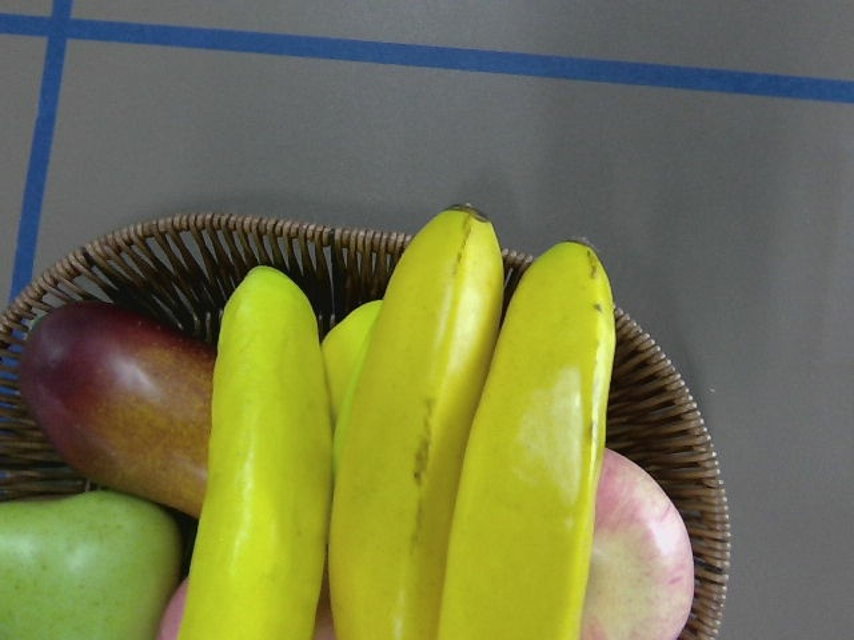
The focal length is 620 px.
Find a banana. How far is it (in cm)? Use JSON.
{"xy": [521, 543], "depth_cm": 16.1}
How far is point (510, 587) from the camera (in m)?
0.161
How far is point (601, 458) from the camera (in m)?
0.172
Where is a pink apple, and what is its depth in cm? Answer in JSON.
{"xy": [642, 563], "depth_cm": 19.1}
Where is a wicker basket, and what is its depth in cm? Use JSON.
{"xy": [174, 270], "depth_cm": 26.6}
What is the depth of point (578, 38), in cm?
28.3
